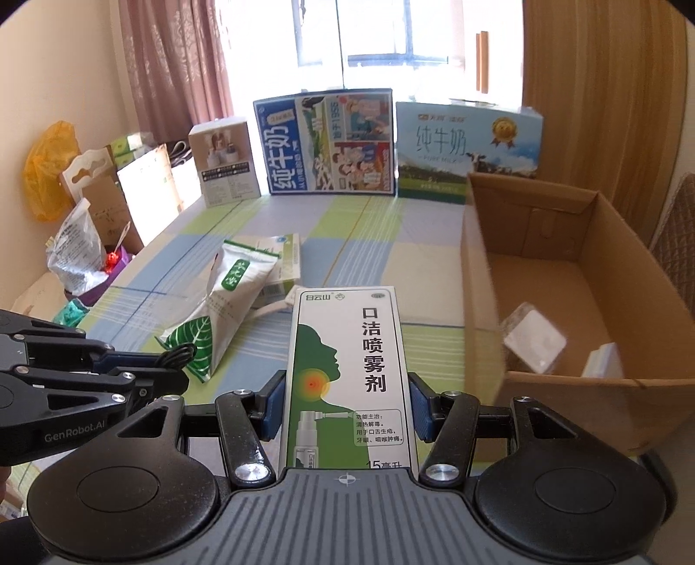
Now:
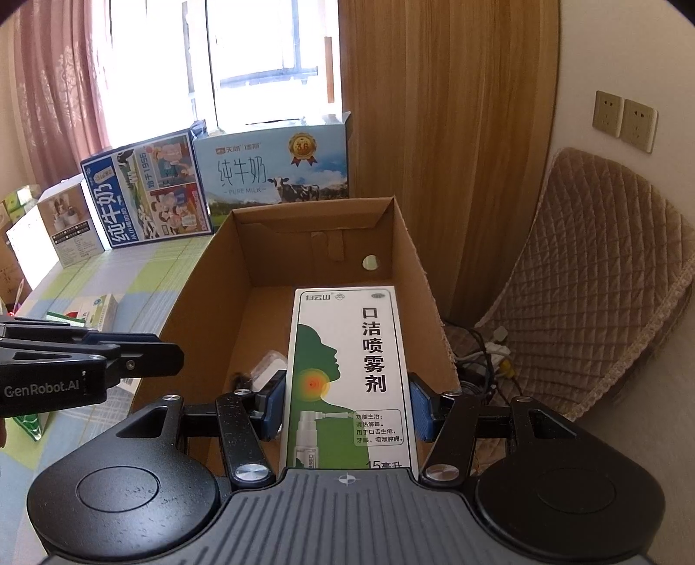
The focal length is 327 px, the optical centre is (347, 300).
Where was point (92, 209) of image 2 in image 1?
[257, 150]
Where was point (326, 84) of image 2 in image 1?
[476, 76]
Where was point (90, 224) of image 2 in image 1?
[250, 166]
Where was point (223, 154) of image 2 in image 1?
[425, 121]
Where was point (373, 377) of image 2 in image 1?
moved
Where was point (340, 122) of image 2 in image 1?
[537, 115]
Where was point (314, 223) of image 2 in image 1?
[537, 200]
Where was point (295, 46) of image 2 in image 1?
[407, 33]
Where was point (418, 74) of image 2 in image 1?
[584, 84]
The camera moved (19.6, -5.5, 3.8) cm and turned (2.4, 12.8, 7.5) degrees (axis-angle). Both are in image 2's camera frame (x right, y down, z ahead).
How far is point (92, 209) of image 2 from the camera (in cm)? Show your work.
Same point in image 1: (257, 150)
Lens distortion: too large to triangulate
Estimated depth ≈ 53.6 cm
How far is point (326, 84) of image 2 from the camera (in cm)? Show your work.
Same point in image 1: (476, 76)
Lens distortion: too large to triangulate
Estimated depth ≈ 85.2 cm
